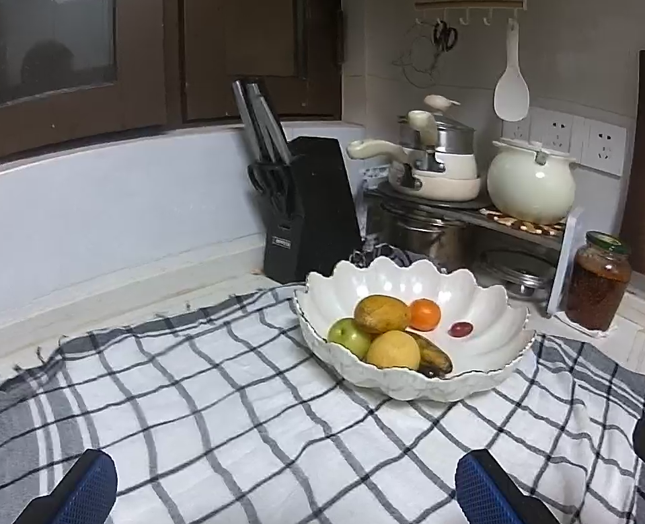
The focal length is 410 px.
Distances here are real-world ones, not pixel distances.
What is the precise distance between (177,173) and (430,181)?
16.29 inches

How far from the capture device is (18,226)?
17.36 inches

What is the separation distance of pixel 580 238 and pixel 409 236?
30.1cm

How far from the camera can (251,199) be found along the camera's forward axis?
2.273 ft

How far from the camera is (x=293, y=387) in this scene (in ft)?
1.390

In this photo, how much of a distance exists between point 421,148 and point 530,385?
0.435 metres

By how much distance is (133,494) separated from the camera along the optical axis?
0.895ft

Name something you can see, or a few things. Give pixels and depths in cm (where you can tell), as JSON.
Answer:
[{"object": "lemon", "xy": [393, 348], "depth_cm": 40.0}, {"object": "checked cloth", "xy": [264, 484], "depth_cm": 29.8}, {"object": "mango", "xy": [382, 314], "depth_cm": 42.6}, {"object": "small red fruit", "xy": [461, 328], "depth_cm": 51.5}, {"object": "green apple", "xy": [348, 335]}, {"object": "banana", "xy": [432, 354], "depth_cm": 42.9}]

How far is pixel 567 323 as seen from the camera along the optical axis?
0.586 metres

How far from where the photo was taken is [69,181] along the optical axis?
47.8 centimetres

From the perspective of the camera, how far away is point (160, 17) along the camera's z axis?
0.505m

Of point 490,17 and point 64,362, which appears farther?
point 490,17

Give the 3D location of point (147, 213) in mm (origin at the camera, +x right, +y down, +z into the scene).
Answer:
(-255, -78, 574)

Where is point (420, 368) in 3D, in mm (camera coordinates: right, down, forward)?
(104, 109, 416)

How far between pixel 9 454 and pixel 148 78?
0.521 meters

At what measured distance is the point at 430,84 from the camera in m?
0.766

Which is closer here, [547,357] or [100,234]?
[547,357]

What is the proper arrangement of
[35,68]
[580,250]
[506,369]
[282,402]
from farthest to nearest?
[580,250], [35,68], [282,402], [506,369]
